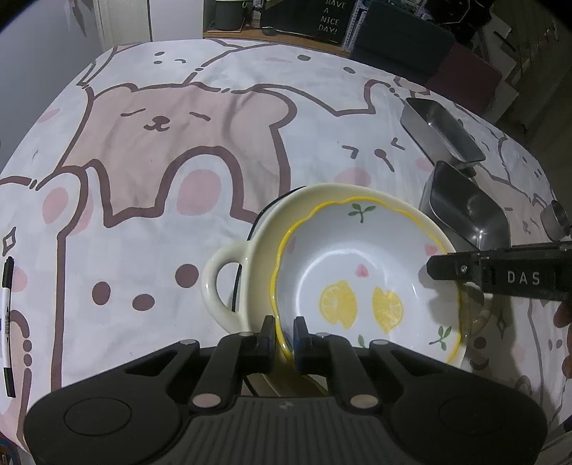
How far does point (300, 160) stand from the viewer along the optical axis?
0.919ft

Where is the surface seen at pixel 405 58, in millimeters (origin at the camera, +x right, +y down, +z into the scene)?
(505, -851, 795)

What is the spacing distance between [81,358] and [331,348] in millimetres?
210

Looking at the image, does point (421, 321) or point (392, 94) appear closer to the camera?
point (421, 321)

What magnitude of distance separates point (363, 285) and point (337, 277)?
2.2 centimetres

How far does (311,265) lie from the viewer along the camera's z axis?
0.20 metres

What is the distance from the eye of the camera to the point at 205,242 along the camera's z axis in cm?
22.6

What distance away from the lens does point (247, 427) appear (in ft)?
0.17

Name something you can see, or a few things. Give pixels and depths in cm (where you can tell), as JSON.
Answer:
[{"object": "lemon bowl", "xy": [358, 286], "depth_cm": 20.0}, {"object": "marker", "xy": [5, 322]}, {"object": "loop handle", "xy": [218, 286]}, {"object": "cream bowl", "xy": [250, 247], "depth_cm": 16.2}]

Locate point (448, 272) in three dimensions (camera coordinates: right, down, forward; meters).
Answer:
(0.117, 0.008, 0.166)

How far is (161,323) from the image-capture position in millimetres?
194

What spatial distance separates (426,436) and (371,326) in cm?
15.2

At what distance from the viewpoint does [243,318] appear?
148 millimetres

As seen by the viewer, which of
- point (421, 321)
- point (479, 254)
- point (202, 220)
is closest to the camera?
point (479, 254)

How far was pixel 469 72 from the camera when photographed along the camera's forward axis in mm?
1177

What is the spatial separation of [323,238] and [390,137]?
0.24 m

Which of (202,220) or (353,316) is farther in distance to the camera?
(202,220)

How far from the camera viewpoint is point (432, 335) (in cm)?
18.0
